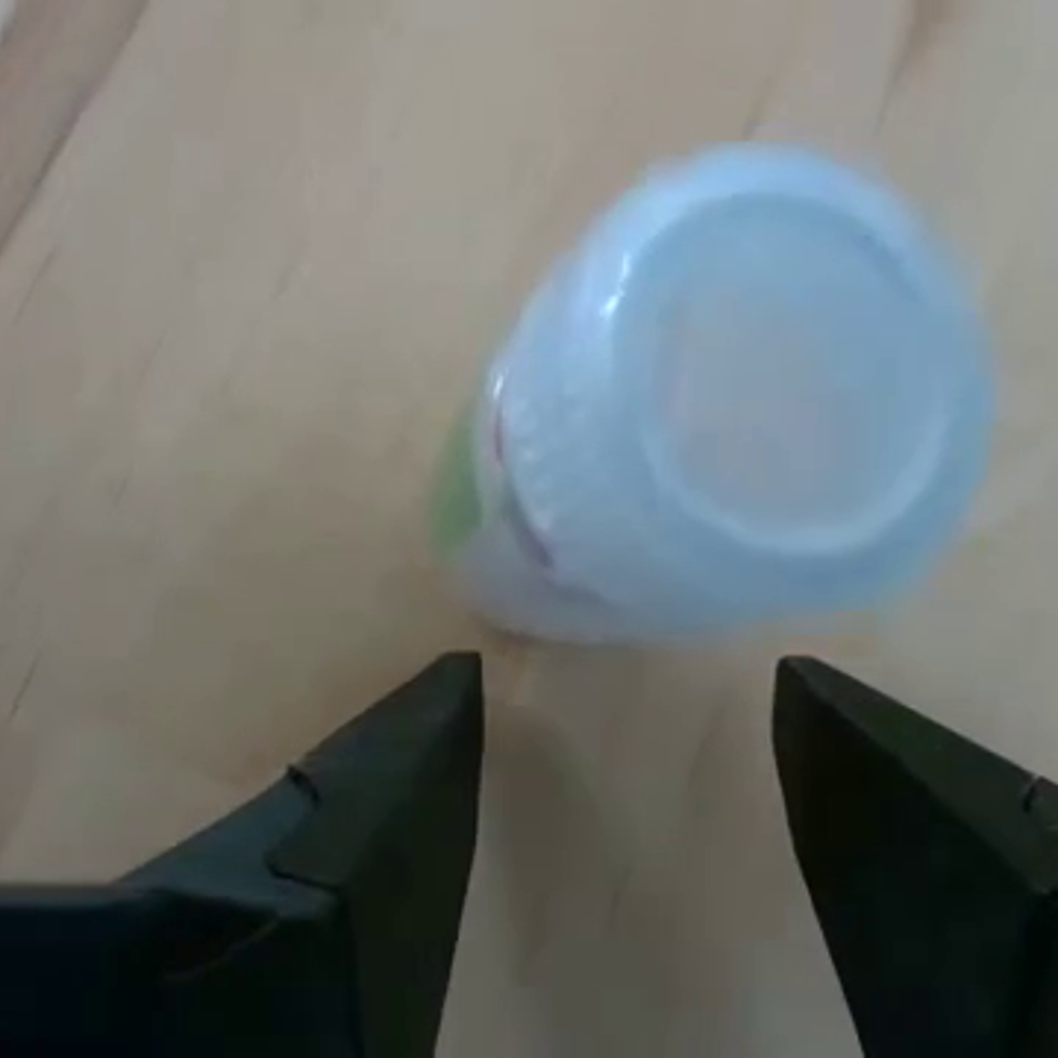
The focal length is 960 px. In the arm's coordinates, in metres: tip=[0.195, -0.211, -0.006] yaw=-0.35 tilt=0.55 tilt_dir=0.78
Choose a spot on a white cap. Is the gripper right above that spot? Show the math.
White cap: at (733, 398)
Spot straight below the gripper: (619, 700)
Offset right in the image ≈ -0.014 m (as if seen from straight overhead; perspective puts the point's pixel right of the landing spot)
Offset up in the image ≈ 0.020 m
Image right, in the arm's axes = (cos(yaw), sin(yaw)) = (cos(-0.35), sin(-0.35)) = (0.939, -0.343)
Image up, in the arm's axes = (-sin(yaw), cos(yaw)) = (0.343, 0.939)
Move = offset right * image right + offset up * image up = -0.014 * (0.939, -0.343) + 0.020 * (0.343, 0.939) = (-0.006, 0.024) m
Target = tip + move = (0.195, -0.211) + (-0.006, 0.024) = (0.189, -0.187) m
Distance to move = sqrt((-0.006)^2 + 0.024^2) = 0.025 m
Lined up (within 0.02 m)? 0.025 >= 0.02, so no
